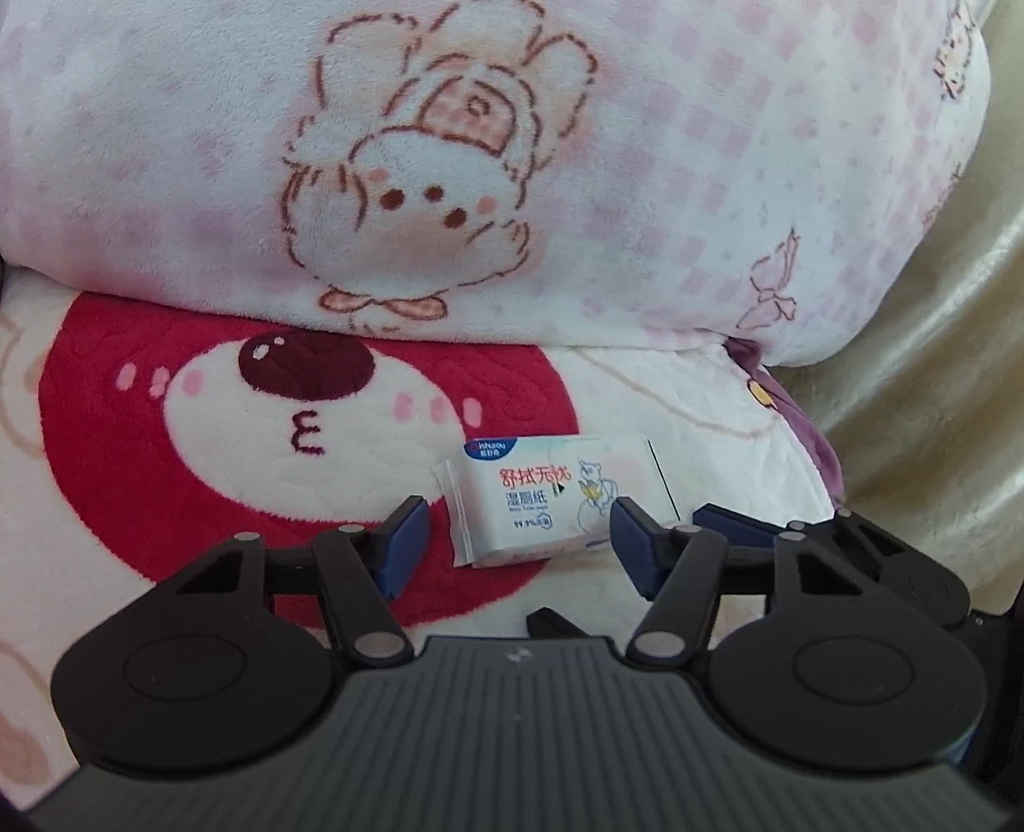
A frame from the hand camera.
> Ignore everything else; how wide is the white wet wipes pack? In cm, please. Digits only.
4
